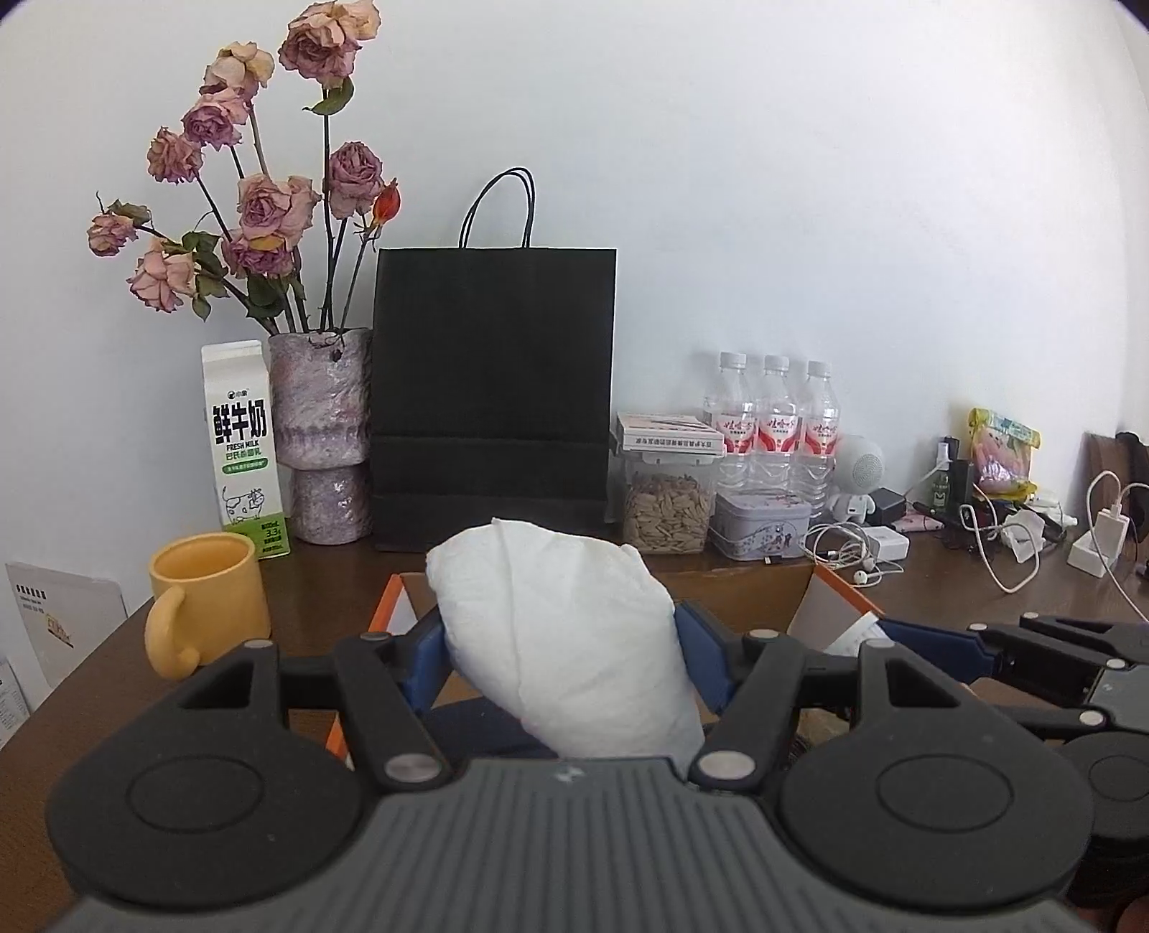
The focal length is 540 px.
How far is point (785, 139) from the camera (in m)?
0.583
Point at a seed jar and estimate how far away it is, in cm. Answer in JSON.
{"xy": [667, 502], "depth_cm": 57.3}
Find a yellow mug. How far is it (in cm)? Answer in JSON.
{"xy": [205, 603], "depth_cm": 31.5}
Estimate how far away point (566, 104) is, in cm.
55.7
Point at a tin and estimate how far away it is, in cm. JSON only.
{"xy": [760, 523], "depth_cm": 57.2}
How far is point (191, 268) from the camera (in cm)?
39.7
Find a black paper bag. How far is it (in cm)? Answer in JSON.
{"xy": [496, 387], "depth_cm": 54.2}
